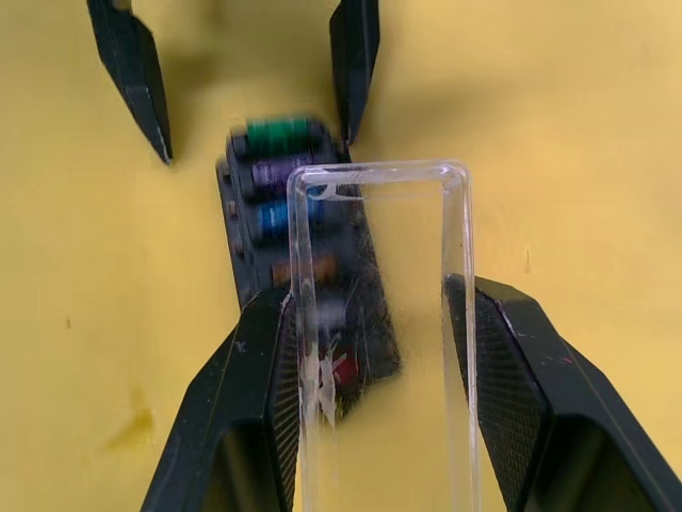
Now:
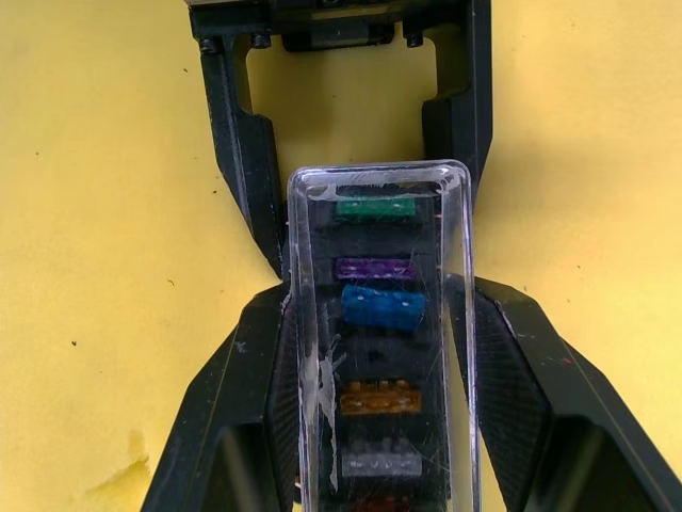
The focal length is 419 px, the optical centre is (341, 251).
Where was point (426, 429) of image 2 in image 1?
[366, 279]
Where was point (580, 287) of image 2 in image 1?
[492, 191]
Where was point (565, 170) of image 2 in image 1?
[453, 105]
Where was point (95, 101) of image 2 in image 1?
[62, 133]
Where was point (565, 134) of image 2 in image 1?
[445, 79]
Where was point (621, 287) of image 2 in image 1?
[526, 184]
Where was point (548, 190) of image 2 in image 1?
[444, 122]
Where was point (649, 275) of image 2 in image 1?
[545, 170]
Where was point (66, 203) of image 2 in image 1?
[48, 217]
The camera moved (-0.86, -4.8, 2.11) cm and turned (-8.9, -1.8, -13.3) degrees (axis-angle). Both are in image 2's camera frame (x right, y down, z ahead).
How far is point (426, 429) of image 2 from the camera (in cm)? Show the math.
Same point in image 1: (366, 279)
Lens distortion: small
Without the rotation = (366, 279) rotated by (8.9, 1.8, 13.3) degrees = (380, 221)
Shift in y = 221 - 429 = -208 px
Pixels from centre = 221 - 251 = -30 px
Depth = (focal length * move down - pixels from centre * move ahead) / shift = (419 * (-4.8) - (-30) * 2.11) / (-208) = (-2011.2 - (-63.3)) / (-208) = -1947.9 / (-208) = 9.4 cm
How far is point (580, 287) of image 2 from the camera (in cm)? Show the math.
Same point in image 1: (492, 191)
Lens distortion: small
Without the rotation = (492, 191) rotated by (8.9, 1.8, 13.3) degrees = (529, 162)
Shift in y = 162 - 287 = -125 px
Pixels from centre = 162 - 251 = -89 px
Depth = (focal length * move down - pixels from centre * move ahead) / shift = (419 * (-4.8) - (-89) * 2.11) / (-125) = (-2011.2 - (-187.79)) / (-125) = -1823.41 / (-125) = 14.6 cm
